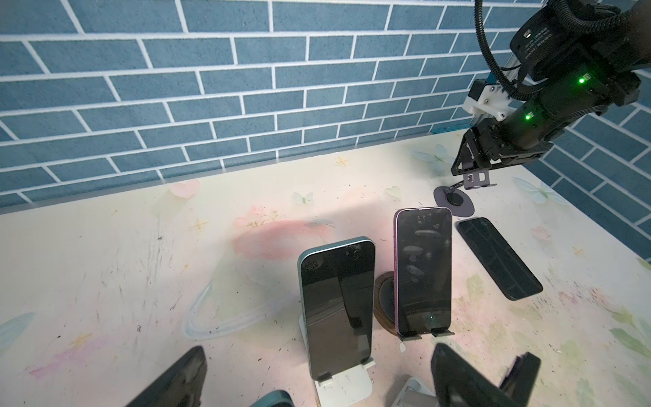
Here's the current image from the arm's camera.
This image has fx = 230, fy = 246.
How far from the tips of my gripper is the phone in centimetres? 44.0 cm.
